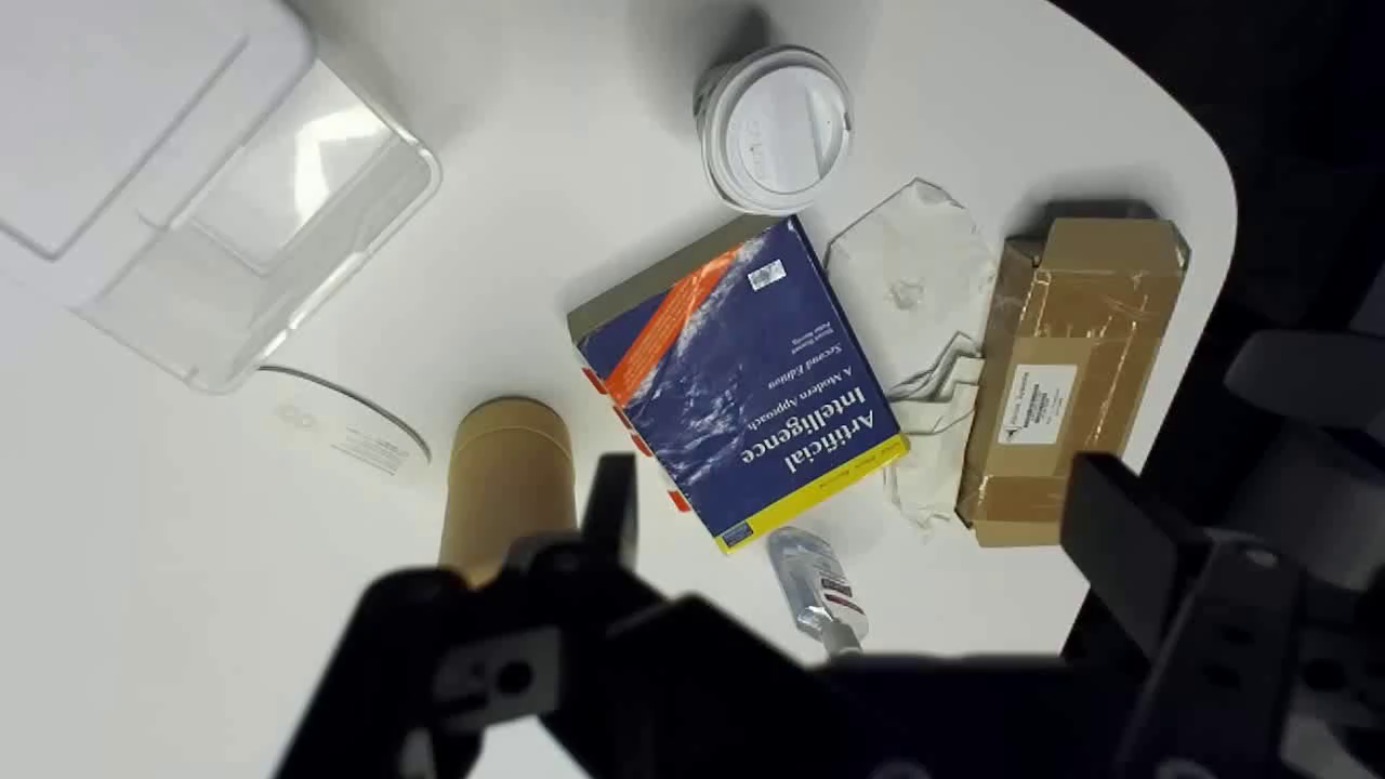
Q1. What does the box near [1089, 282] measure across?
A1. 13.1 cm

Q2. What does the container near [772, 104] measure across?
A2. 9.3 cm

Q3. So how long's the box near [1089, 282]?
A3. 29.6 cm

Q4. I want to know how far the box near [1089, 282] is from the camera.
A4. 60.9 cm

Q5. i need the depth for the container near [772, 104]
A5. 46.8 cm

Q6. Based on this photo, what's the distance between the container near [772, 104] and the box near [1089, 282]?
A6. 30.5 cm

